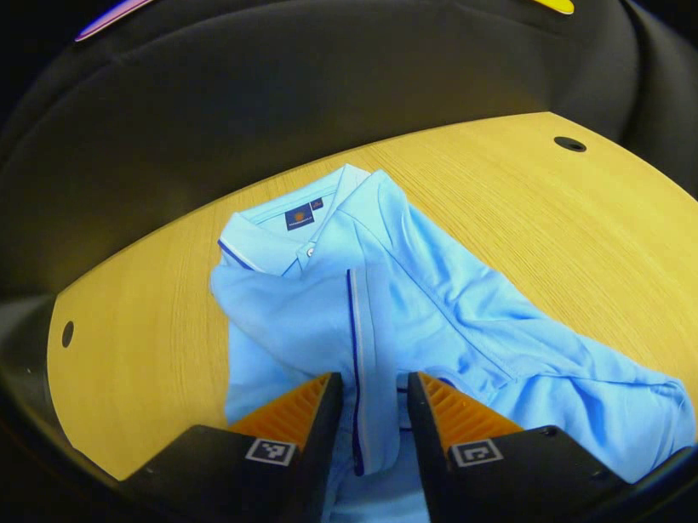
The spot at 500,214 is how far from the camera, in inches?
Roughly 8.2 inches.
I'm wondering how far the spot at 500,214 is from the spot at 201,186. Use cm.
It's about 33.6 centimetres.
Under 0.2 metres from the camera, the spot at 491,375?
Yes
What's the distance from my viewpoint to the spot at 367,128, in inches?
Estimated at 11.9 inches.
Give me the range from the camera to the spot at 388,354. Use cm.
Approximately 14.7 centimetres.
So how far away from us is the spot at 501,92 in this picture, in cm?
Looks like 28.1 centimetres.
